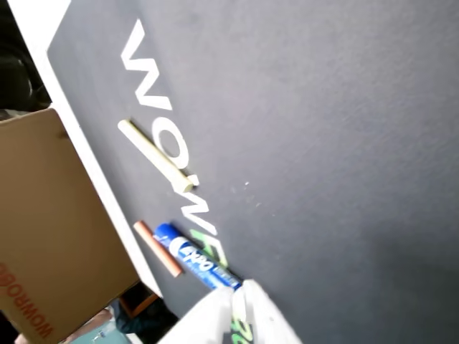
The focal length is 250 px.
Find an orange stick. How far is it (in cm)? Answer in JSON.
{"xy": [166, 258], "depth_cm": 28.0}
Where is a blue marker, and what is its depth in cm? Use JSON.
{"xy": [214, 276], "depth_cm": 18.9}
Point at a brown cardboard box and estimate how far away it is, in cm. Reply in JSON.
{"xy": [66, 265], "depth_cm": 47.2}
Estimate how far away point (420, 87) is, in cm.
6.8
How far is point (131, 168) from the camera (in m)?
0.250
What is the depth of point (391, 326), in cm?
11.0
